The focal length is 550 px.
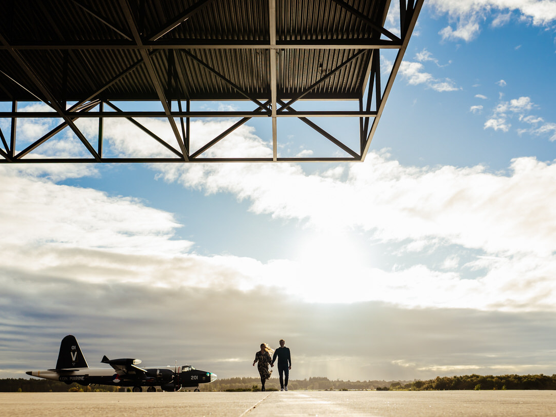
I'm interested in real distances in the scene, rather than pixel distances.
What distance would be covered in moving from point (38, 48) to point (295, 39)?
563cm

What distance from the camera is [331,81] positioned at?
47.8ft

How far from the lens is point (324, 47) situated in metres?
10.5

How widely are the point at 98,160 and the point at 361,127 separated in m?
6.99

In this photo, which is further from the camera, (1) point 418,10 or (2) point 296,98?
(2) point 296,98

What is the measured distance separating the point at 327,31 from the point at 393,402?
942 cm

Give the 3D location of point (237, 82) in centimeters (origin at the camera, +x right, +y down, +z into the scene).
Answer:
(-109, -335, 1456)

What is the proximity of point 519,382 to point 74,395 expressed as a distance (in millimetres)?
17910

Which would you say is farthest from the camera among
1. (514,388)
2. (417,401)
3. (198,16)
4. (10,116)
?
(514,388)

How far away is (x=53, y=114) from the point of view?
14.1 metres

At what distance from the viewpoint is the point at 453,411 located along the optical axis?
3753 mm

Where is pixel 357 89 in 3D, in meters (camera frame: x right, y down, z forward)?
(2.13, -3.22, 14.83)

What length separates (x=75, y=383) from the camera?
113 ft

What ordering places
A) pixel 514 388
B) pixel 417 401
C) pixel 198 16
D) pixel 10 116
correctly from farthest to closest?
pixel 514 388 > pixel 10 116 > pixel 198 16 > pixel 417 401

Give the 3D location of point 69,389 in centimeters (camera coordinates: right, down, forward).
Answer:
(-1352, 1171, 3567)

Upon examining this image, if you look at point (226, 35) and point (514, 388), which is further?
point (514, 388)

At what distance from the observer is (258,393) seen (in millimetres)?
10642

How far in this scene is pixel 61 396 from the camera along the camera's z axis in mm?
7122

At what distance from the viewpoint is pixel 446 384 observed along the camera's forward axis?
23480 millimetres

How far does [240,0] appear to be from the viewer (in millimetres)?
11661

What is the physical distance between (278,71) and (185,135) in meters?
2.97

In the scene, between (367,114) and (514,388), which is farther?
(514,388)

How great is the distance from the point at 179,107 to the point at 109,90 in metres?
2.54
